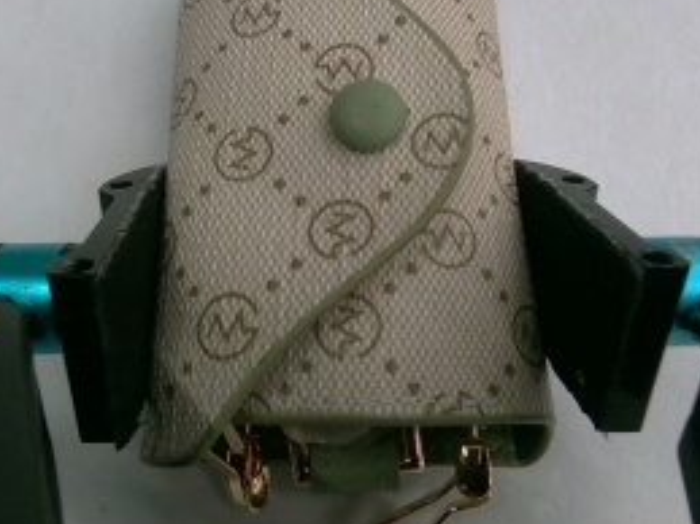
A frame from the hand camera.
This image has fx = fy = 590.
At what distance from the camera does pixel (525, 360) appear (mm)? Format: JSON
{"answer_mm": 80}
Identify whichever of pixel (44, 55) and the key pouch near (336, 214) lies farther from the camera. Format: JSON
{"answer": "pixel (44, 55)"}
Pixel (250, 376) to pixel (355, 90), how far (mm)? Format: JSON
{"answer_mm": 41}
